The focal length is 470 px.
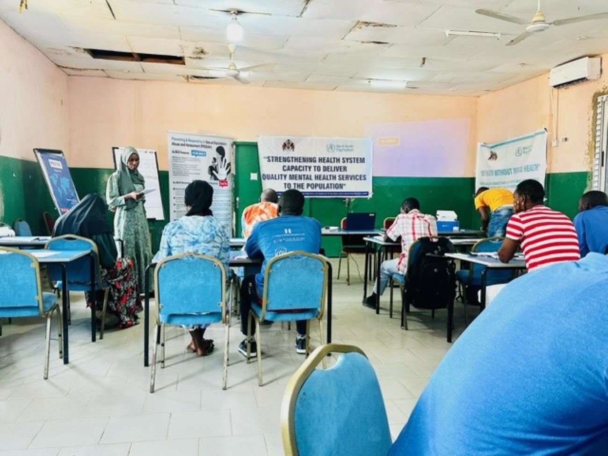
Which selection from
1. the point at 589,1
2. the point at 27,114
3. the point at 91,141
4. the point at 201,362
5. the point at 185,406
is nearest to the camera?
the point at 185,406

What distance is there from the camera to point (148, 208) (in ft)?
23.6

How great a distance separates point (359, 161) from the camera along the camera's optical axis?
27.2 feet

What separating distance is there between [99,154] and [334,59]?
13.0 feet

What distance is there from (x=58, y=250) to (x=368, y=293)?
3.50 meters

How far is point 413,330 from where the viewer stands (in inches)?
168

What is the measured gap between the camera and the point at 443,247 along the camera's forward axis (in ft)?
13.5

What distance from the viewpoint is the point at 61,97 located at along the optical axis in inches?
274

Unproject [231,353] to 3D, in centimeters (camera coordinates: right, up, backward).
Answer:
(-55, -95, -358)

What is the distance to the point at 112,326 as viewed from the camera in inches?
164

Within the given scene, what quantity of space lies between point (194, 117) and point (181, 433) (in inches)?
245

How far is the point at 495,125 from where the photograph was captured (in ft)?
26.7

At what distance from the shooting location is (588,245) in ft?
12.6

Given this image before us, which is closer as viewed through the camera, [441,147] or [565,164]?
[565,164]

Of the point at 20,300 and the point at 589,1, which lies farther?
the point at 589,1

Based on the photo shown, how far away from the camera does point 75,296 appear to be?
214 inches

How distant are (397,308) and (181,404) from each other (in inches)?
116

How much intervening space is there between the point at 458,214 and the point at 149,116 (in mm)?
5681

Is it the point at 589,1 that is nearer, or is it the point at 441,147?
the point at 589,1

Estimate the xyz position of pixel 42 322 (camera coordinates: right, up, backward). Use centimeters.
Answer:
(-237, -86, -428)

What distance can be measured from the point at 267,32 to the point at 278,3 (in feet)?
2.76

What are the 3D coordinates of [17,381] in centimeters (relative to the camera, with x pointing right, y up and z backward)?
(-179, -96, -295)

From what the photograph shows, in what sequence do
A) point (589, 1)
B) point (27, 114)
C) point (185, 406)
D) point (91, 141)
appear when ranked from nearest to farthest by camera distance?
point (185, 406)
point (589, 1)
point (27, 114)
point (91, 141)
